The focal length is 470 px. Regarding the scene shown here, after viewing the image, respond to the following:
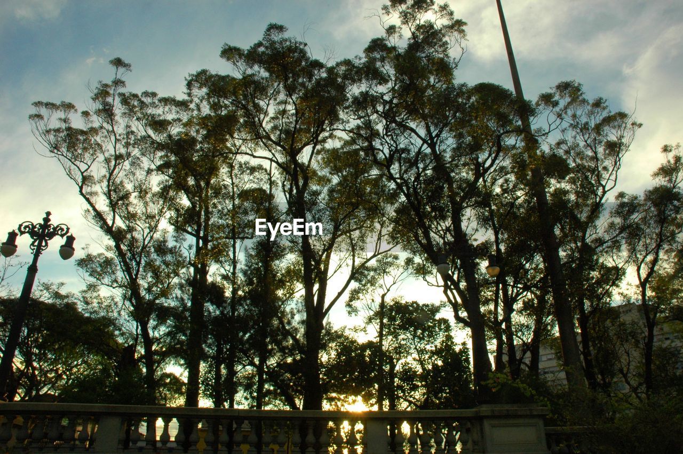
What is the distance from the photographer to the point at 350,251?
2425cm

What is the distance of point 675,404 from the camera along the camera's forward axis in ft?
24.3

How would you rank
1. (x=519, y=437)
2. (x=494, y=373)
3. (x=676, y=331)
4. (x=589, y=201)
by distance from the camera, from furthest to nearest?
(x=676, y=331) → (x=589, y=201) → (x=494, y=373) → (x=519, y=437)

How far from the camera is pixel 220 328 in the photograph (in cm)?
1939

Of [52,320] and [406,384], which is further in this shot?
[52,320]

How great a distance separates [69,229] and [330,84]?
507 inches

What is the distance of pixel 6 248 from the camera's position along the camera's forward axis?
896cm

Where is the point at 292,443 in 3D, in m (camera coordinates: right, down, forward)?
(-0.76, 3.32, 7.18)

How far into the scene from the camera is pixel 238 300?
20.4 metres

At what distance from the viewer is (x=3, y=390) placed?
25.9 ft

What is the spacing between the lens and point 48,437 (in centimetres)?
671

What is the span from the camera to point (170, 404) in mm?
22516

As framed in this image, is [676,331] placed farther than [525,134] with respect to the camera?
Yes

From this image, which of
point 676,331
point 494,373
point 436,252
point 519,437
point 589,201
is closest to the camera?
point 519,437

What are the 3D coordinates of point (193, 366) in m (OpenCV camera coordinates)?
(-6.22, 5.87, 19.69)

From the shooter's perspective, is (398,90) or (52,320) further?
(52,320)

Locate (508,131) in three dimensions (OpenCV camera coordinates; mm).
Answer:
(6415, -3674, 18031)

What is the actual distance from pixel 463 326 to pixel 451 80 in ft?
34.7

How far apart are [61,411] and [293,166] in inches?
675

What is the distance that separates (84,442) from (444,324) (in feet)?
52.9

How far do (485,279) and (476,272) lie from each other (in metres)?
0.71

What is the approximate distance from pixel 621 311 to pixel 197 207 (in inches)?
932

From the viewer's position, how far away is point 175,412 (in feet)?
23.0
